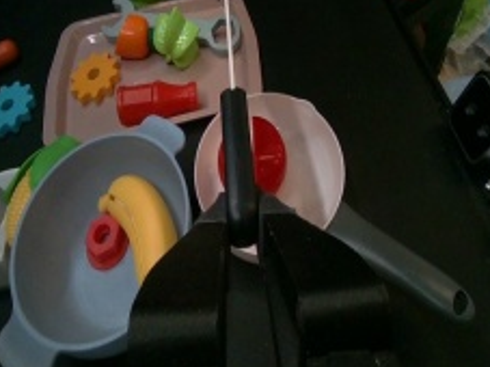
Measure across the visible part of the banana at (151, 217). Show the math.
Actual size: about 3.2 cm
Edges: (126, 231), (168, 208)
Size in the image = sqrt((168 - 126)^2 + (231 - 208)^2) = 48 px
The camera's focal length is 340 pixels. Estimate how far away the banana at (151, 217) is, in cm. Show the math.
Depth = focal length * actual size / size in the image = 340 * 3.2 / 48 = 22.7 cm
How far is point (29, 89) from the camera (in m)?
0.35
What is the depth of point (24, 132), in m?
0.33
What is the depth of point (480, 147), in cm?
26.3
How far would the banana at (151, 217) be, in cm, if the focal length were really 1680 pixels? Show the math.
Depth = focal length * actual size / size in the image = 1680 * 3.2 / 48 = 112.0 cm
